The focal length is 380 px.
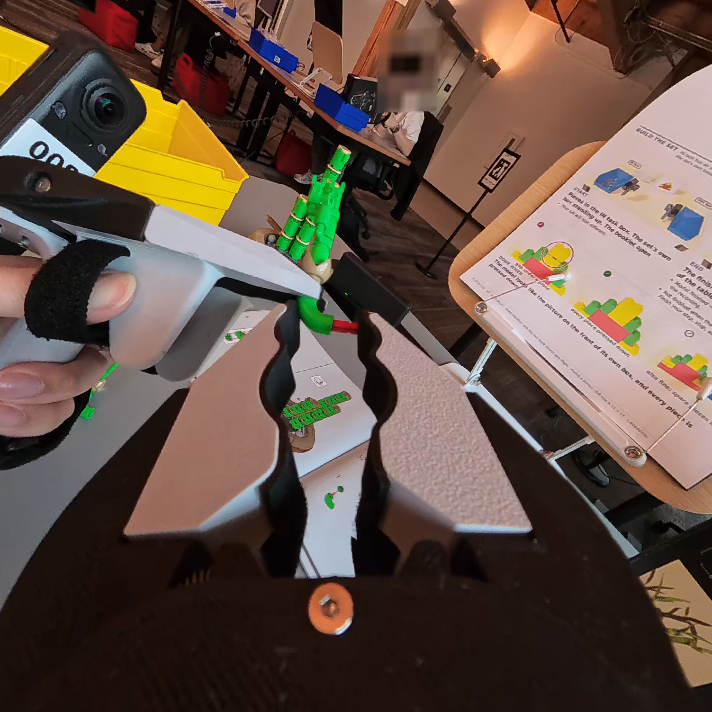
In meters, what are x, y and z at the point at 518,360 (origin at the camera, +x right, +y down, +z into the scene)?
(0.171, 0.004, 0.419)

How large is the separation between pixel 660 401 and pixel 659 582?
14.9 cm

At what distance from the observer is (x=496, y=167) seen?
3.004 m

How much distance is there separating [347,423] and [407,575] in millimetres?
327

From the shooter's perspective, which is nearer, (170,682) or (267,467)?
(170,682)

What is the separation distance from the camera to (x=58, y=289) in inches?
4.79

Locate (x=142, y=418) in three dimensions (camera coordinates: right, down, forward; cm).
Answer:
(-15.8, 4.5, 27.3)

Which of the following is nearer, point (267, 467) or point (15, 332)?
point (267, 467)

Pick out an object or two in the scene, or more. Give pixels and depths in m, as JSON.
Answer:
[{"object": "instruction sheet", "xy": [670, 306], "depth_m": 0.373}, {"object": "red axle", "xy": [345, 326], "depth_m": 0.143}, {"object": "stalk", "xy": [328, 202], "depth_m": 0.155}]

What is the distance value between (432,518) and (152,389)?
0.287 m

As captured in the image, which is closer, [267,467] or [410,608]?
[410,608]

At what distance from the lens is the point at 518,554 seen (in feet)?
0.206

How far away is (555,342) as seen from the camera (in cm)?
40.4

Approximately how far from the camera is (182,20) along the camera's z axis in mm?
3019

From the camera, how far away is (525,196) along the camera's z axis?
44.5 cm

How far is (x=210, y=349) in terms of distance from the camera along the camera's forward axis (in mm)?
162

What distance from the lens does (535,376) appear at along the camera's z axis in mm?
410

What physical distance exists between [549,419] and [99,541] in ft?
9.289
